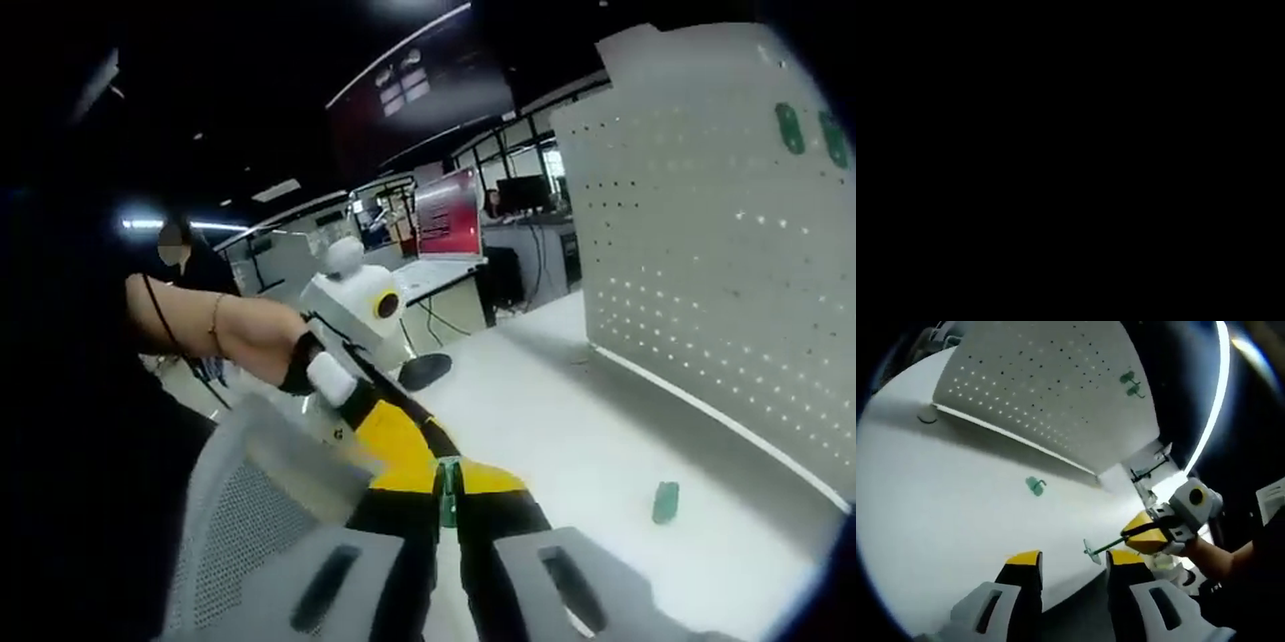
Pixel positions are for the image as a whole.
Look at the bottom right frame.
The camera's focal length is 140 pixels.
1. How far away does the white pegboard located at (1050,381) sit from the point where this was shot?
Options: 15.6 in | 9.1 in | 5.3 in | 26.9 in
9.1 in
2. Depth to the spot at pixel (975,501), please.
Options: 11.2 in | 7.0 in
7.0 in
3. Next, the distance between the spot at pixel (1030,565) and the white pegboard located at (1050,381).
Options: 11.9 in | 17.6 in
11.9 in
